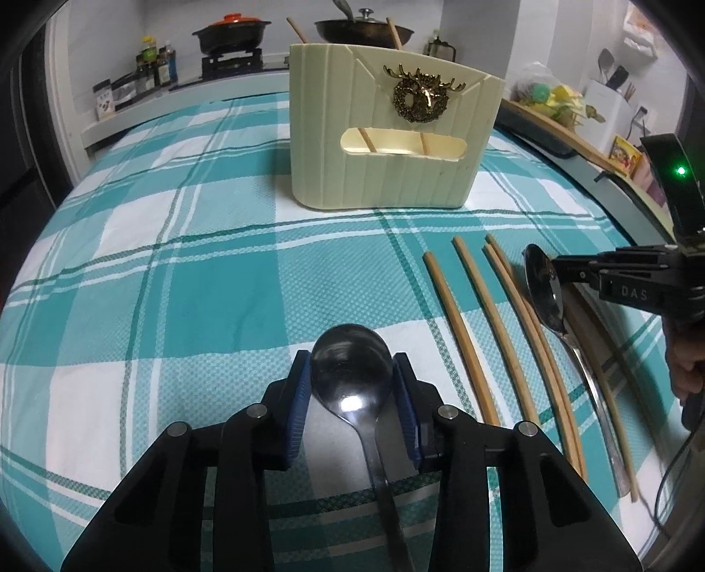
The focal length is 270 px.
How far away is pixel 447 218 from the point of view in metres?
0.209

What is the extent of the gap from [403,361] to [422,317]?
44 mm

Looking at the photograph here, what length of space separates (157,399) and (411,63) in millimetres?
232

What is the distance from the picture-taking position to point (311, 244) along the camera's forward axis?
0.175 m

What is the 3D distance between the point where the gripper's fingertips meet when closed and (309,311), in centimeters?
3.4

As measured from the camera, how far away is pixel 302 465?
9.5 centimetres

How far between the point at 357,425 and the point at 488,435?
0.055m

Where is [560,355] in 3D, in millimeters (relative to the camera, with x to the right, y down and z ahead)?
(137, 42, 134)

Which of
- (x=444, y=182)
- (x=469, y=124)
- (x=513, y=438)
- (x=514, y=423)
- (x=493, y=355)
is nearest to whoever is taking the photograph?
(x=513, y=438)

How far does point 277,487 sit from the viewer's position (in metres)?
0.087

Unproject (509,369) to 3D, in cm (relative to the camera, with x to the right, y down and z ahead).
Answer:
(8.8, 4.3, 12.7)

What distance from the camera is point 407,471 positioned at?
0.094 m

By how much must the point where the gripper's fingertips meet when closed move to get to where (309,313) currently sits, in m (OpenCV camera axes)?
(-0.021, -0.023, 0.012)

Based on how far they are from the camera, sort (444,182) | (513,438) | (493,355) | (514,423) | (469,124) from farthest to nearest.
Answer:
(444,182), (469,124), (493,355), (514,423), (513,438)

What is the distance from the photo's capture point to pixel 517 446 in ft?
0.194

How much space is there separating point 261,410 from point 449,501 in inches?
2.35

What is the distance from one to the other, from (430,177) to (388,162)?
38 millimetres

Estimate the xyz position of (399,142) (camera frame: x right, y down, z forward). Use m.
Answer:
(0.034, -0.102, 0.165)

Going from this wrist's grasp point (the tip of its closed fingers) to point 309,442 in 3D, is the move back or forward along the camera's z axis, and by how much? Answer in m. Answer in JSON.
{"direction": "back", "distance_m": 0.029}

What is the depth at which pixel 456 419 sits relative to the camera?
0.242ft

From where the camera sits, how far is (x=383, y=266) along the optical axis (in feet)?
0.548

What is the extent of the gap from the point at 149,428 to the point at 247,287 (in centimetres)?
9.7

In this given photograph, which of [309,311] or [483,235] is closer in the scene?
[309,311]

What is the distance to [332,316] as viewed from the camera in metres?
0.142

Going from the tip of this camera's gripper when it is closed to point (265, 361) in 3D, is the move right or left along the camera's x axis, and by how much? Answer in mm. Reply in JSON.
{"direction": "left", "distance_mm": 40}

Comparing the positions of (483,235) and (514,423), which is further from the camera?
(483,235)

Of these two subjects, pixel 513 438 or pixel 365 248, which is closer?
pixel 513 438
